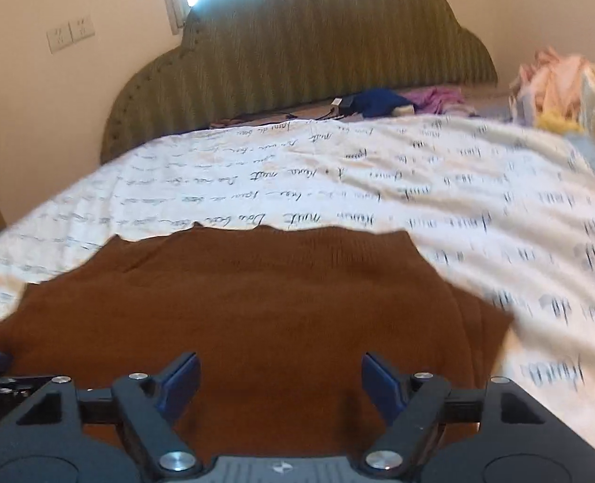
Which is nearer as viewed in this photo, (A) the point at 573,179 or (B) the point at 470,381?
(B) the point at 470,381

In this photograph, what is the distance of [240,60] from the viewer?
3.772 feet

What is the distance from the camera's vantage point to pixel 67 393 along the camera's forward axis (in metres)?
0.070

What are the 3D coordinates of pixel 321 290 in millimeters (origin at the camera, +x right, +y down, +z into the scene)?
(18, 36, 261)

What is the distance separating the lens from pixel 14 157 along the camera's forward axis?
0.899 meters

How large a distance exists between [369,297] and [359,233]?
9.0cm

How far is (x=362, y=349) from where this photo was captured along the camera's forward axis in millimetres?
205

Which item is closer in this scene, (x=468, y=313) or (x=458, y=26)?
(x=468, y=313)

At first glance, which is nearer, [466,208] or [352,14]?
[466,208]

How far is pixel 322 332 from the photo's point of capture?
22.3 centimetres

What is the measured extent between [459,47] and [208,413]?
6.667 ft

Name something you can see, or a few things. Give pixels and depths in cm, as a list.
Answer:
- headboard (310, 50): 124.3 cm

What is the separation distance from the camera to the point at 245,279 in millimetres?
290

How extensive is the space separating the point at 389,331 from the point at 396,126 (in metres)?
0.499

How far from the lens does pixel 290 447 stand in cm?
15.7

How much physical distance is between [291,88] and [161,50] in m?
0.511

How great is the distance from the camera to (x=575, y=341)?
161 millimetres

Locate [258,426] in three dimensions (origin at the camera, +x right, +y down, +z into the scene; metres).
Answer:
(-0.020, 0.099, 0.169)
